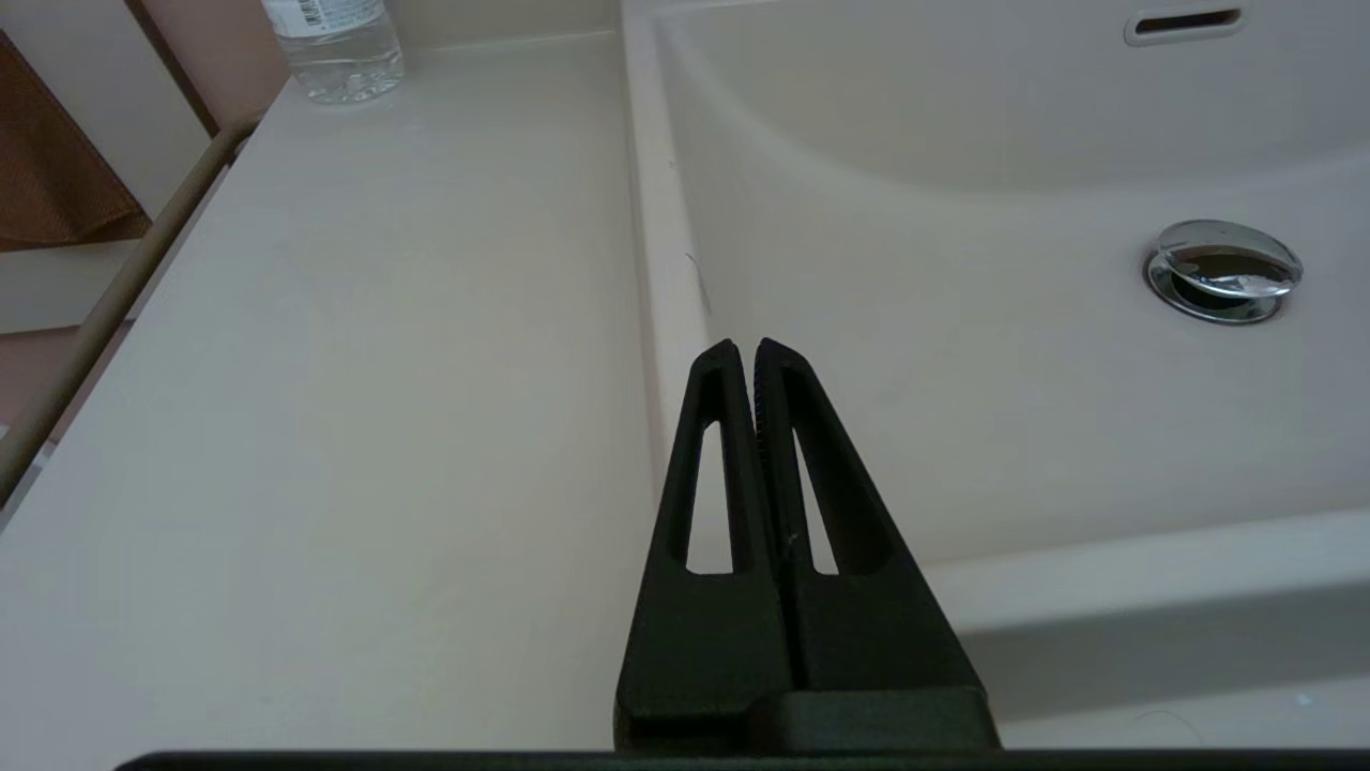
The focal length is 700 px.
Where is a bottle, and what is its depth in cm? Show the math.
Position in the image: (335, 33)
Endpoints: (284, 51), (400, 51)
Apparent size = 400 - 284 = 116 px
Physical size ≈ 7.1 cm
Depth = focal length × physical size / apparent size = 700 × 7.1 / 116 = 42.8 cm
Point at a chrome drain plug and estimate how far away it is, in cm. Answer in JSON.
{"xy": [1224, 271], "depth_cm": 35.7}
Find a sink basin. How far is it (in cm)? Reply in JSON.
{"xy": [921, 164], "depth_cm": 41.3}
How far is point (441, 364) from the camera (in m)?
0.330
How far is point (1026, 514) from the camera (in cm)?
28.2
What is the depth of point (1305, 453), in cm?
29.4
